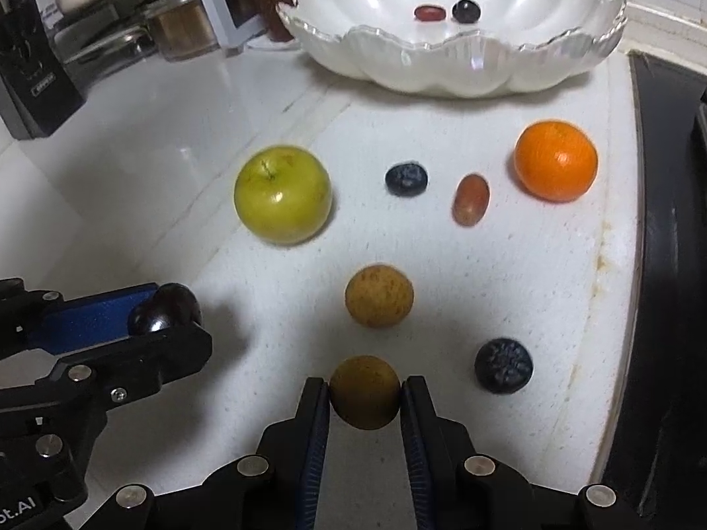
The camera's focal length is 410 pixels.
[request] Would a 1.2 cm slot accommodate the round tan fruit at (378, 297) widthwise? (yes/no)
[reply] no
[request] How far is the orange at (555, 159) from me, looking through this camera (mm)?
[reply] Roughly 179 mm.
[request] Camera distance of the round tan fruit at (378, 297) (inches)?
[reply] It's 6.2 in away.
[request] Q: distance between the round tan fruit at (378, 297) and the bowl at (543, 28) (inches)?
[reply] My estimate is 13.0 in.
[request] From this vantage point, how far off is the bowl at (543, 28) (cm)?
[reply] 30.7 cm from the camera.
